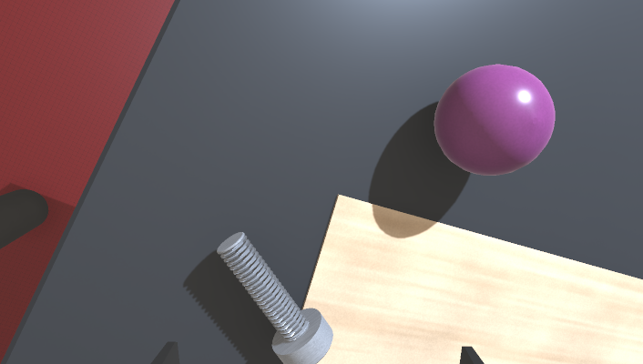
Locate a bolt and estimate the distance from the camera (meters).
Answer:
(280,308), 0.142 meters

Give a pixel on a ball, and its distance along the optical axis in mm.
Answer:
(495, 119), 132 mm

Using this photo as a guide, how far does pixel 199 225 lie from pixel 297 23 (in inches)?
3.36

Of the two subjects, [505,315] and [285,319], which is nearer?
[285,319]

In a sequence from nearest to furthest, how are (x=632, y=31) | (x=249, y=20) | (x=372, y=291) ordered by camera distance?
(x=249, y=20)
(x=372, y=291)
(x=632, y=31)

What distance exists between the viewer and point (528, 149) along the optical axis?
135mm

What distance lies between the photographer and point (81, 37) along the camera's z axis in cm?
82.7

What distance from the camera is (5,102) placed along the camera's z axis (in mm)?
805

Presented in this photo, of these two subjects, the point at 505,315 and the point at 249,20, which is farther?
the point at 505,315

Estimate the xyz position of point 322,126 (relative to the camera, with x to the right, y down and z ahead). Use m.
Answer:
(0.000, -0.022, 0.155)

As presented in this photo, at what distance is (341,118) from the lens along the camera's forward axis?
0.513ft

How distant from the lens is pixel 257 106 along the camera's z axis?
0.479 feet

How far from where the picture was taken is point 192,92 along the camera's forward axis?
0.14 m

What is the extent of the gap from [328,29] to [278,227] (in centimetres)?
8.0

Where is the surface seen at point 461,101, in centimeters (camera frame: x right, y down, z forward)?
(5.0, -2.9, 13.9)

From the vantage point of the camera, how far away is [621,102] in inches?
7.78

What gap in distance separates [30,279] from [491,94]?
1058 millimetres

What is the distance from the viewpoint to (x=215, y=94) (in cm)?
14.1

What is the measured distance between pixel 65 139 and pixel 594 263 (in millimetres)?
967
